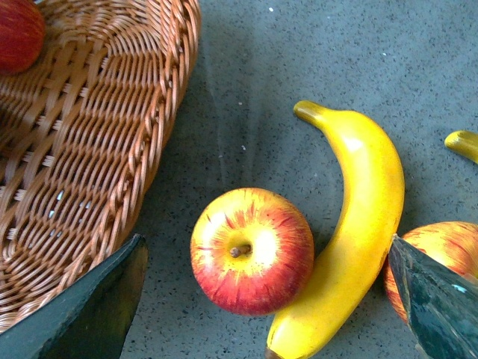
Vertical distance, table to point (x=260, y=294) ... 2.6 inches
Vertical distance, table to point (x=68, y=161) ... 0.9 inches
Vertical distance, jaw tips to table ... 4.8 inches
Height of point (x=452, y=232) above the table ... 2.3 inches
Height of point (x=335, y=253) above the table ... 1.4 inches
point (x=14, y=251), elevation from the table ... 0.9 inches
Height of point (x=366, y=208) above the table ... 1.5 inches
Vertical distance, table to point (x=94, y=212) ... 0.9 inches
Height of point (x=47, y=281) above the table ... 0.9 inches
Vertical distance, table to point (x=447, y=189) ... 0.0 inches
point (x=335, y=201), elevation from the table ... 0.0 inches
